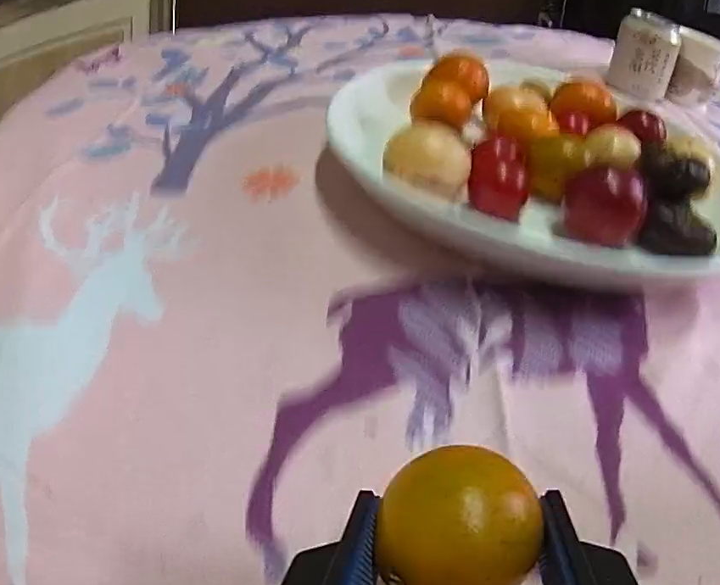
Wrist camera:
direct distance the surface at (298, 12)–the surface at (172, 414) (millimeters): 1114
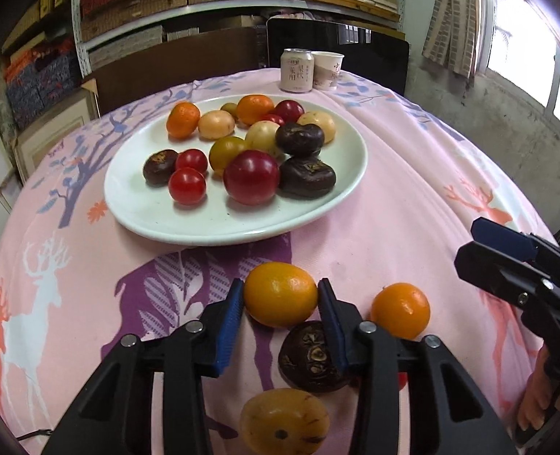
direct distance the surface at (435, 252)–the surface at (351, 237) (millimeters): 77
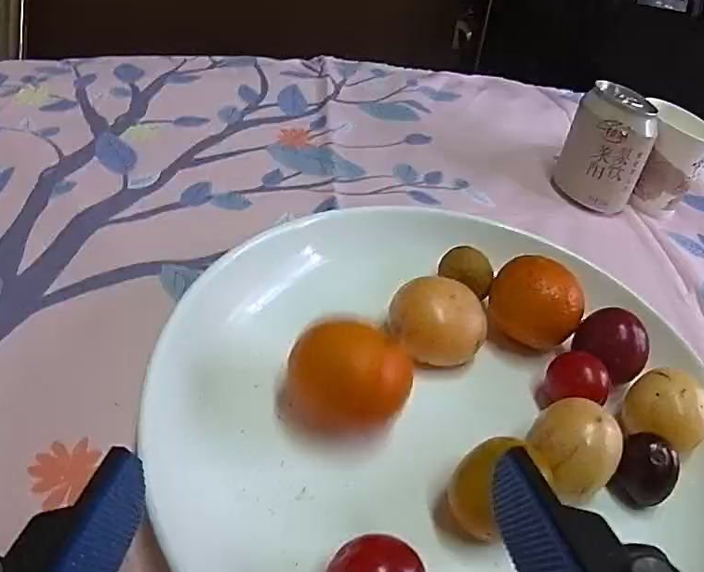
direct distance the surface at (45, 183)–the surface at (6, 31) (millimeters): 784
